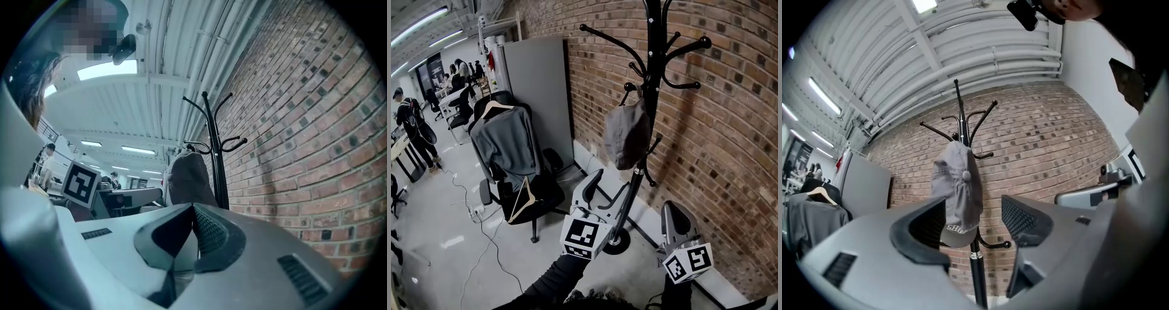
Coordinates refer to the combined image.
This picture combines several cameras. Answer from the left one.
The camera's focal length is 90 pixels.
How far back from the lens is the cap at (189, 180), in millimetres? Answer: 259
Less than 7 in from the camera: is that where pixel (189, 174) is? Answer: no
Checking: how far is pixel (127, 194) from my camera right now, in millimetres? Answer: 132
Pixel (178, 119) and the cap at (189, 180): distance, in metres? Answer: 2.190
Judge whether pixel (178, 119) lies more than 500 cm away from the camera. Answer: no
